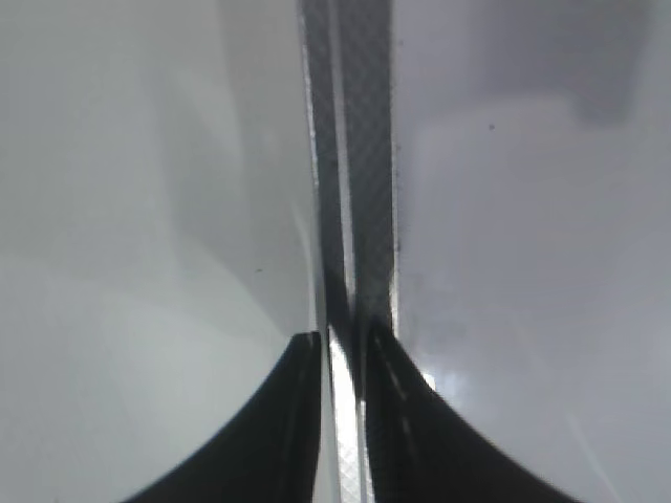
the surface at (142, 77) camera range: 4 inches
farther from viewpoint the surface at (6, 479) vs the surface at (482, 49): The surface at (6, 479)
depth at the surface at (520, 146): 4 inches
the surface at (100, 322) depth (from camera): 5 inches
the surface at (410, 213) z-depth: 5 inches
